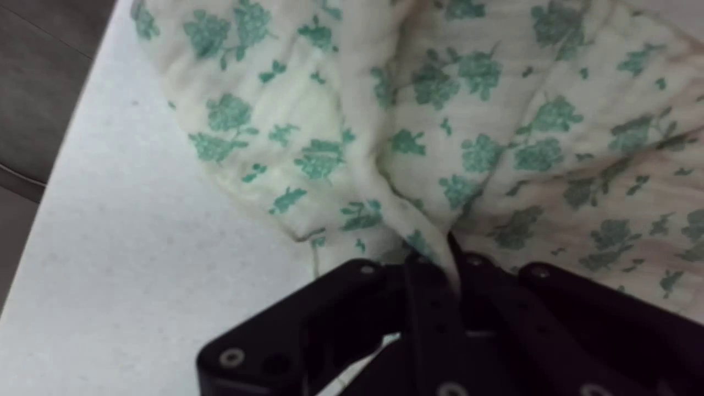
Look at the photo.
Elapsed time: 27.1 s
Input: what is distance of the surface at (357, 38) to the camera
I need it in inches. Number only.
Output: 4.8
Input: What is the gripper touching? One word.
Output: Cloth
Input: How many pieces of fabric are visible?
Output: Just one
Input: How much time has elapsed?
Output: The elapsed time is 27.1 s.
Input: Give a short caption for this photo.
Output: Black gripper grasping a floral cloth
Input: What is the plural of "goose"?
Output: The plural of "goose" is "geese".
Input: Checking: how far is the surface at (487, 85) from my camera right now (inches)? Number only.
Output: 5.5
Input: Tell me the distance between the camera and the towel near (319, 132). I need it in inches. Number only.
Output: 5.5
